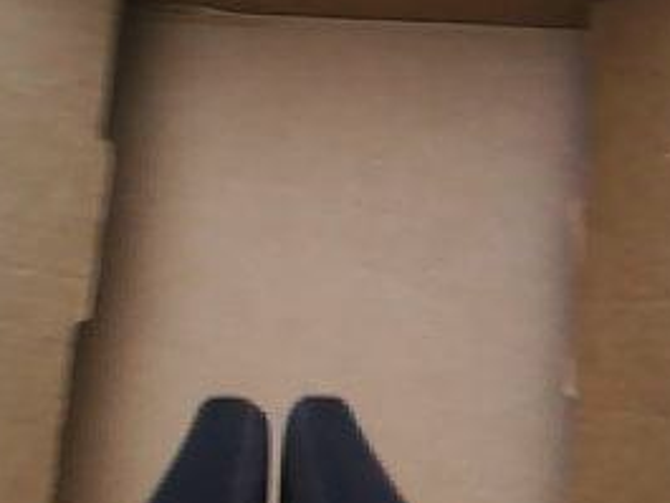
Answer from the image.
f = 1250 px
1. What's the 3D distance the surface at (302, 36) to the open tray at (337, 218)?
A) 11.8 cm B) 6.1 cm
B
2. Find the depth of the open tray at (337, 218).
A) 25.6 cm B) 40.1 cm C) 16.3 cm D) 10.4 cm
B
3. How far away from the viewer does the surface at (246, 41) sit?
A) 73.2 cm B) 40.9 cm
B
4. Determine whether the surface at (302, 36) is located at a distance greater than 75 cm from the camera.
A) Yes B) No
B
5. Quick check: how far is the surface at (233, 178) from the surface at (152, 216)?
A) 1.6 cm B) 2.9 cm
B
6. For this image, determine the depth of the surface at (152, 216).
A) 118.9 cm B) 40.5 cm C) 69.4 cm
B
